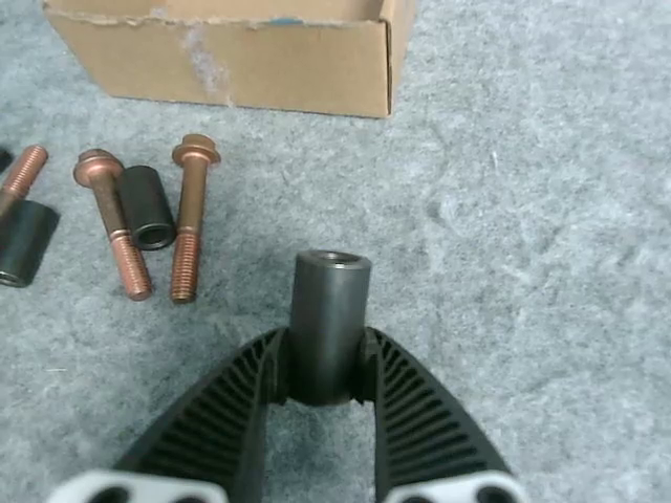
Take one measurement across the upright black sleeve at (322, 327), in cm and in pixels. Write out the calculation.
Actual size ≈ 1.8 cm
Endpoints: (289, 323), (362, 333)
Size in pixels = sqrt((362 - 289)^2 + (333 - 323)^2) = 74 px
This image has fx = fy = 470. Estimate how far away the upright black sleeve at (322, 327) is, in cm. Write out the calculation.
Depth = focal length * actual size / size in pixels = 470 * 1.8 / 74 = 11.4 cm
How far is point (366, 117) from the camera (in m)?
0.223
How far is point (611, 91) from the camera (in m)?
0.216
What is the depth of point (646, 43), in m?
0.228
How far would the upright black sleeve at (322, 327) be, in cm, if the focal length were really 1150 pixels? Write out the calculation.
Depth = focal length * actual size / size in pixels = 1150 * 1.8 / 74 = 28.0 cm
